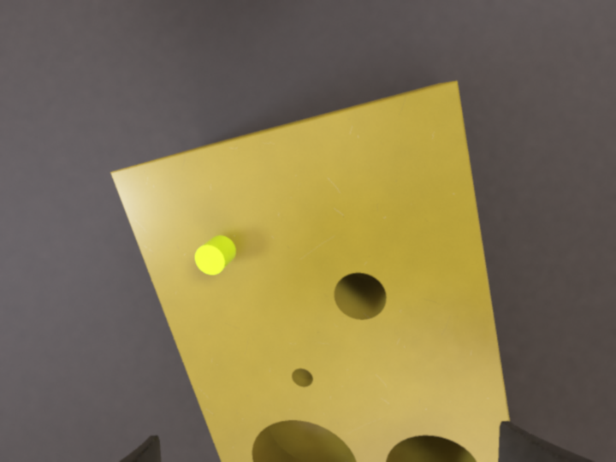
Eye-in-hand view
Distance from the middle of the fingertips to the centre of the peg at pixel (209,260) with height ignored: 70 mm
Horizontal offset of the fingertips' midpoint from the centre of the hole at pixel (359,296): 32 mm
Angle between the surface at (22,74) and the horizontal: 0°
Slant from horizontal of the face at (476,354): 0°
